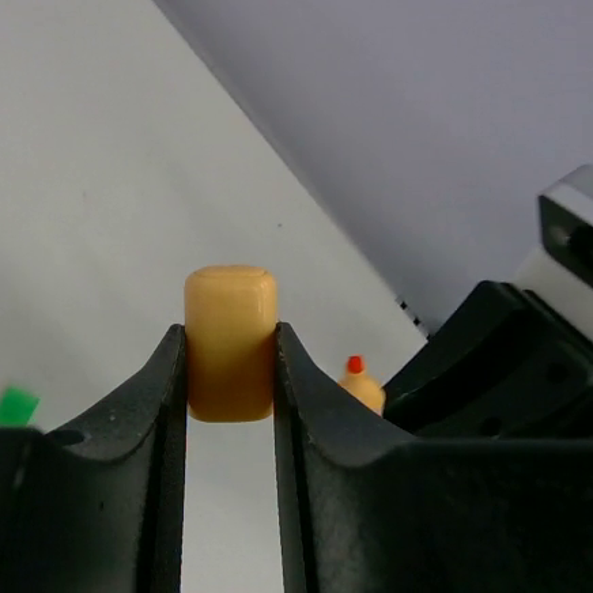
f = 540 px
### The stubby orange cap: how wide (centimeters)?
2.2 centimeters

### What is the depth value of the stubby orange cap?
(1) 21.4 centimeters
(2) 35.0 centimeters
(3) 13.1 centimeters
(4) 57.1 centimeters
(3)

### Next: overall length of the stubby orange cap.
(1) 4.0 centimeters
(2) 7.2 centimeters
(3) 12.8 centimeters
(1)

